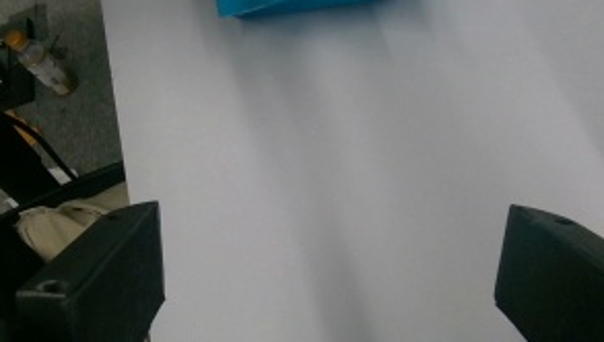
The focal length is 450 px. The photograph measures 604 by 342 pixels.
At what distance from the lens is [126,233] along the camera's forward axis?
0.081 metres

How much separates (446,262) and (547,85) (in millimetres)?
111

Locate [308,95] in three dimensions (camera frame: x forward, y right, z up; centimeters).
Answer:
(26.0, 0.3, 4.3)

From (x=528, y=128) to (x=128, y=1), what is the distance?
267mm

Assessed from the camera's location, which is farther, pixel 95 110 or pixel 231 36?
pixel 95 110

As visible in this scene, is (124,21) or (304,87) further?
(124,21)

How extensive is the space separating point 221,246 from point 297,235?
0.132 feet

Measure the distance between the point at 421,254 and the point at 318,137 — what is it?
0.083 meters

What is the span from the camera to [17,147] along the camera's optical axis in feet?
1.540

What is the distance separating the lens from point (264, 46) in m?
0.280

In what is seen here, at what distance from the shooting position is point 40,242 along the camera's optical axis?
345 millimetres

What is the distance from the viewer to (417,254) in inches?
8.43

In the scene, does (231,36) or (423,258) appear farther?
(231,36)

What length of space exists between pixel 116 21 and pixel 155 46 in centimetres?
4.1

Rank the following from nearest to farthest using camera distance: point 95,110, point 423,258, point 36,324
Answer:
point 36,324 → point 423,258 → point 95,110

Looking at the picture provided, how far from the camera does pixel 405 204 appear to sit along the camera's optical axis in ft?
0.738

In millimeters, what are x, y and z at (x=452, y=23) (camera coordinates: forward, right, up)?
(266, 87, 85)

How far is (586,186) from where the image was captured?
216mm

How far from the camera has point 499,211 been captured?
217mm

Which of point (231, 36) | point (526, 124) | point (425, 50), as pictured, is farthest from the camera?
point (231, 36)

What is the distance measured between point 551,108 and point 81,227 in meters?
0.335

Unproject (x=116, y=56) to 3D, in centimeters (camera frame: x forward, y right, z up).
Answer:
(29.3, -12.2, 7.5)

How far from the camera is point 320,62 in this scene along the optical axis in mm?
268
